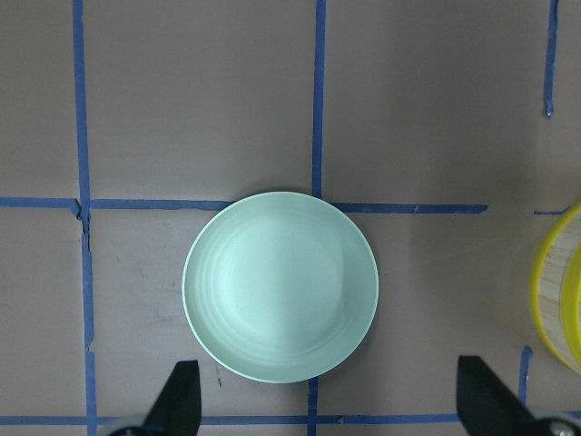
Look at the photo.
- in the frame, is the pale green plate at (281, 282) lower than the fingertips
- No.
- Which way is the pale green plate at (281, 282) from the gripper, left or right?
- To line up with the pale green plate, the gripper must shift left.
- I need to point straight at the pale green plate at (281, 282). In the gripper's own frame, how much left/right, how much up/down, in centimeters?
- To line the gripper up with the pale green plate at (281, 282) in its own frame, it should move 2.7 cm to the left and 4.2 cm down.
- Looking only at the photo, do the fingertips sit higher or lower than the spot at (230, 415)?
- In the photo, the fingertips appear higher than the spot at (230, 415).
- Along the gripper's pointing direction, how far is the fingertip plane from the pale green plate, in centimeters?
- Projected onto the approach axis, the distance from the fingertips to the pale green plate comes to 28.6 cm.
